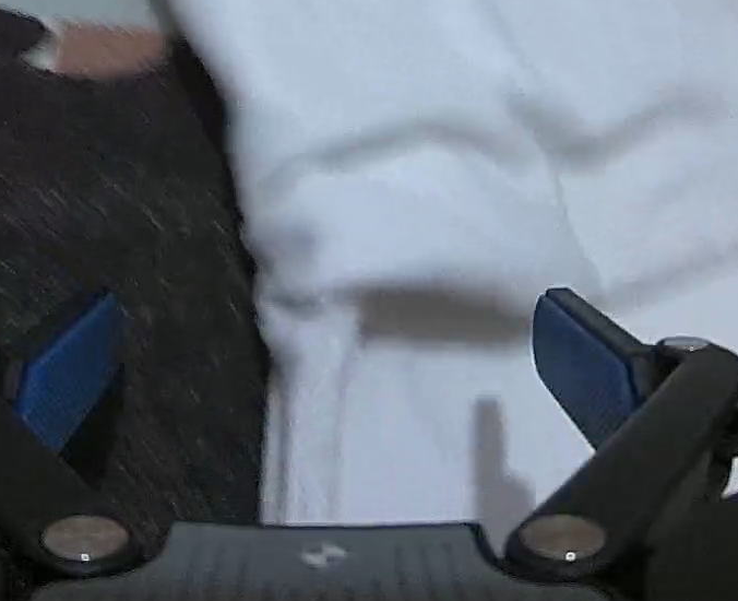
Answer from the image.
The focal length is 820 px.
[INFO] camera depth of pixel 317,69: 20.2 cm
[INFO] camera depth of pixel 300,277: 18.2 cm
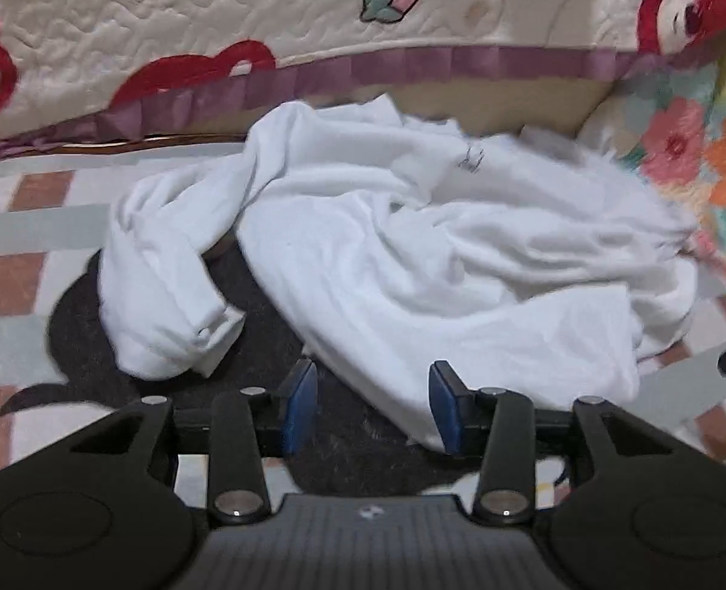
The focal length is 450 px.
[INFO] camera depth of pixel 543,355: 34.9 cm
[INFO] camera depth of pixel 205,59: 41.6 cm
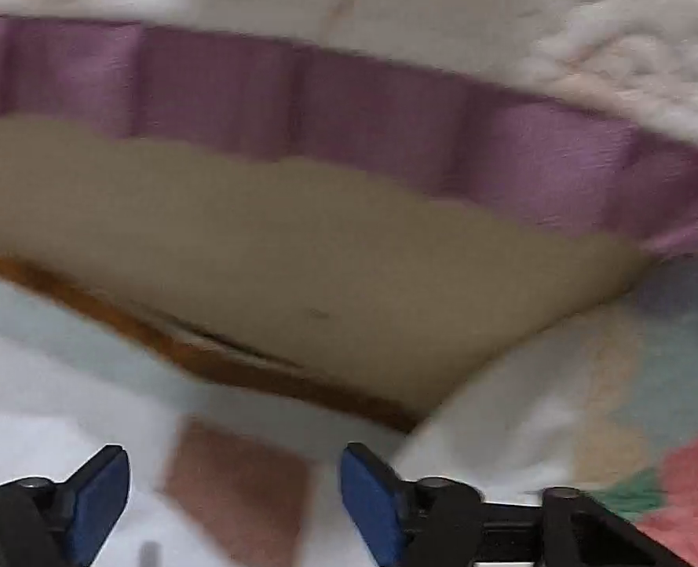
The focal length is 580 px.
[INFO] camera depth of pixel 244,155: 21.4 cm
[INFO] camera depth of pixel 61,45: 19.5 cm
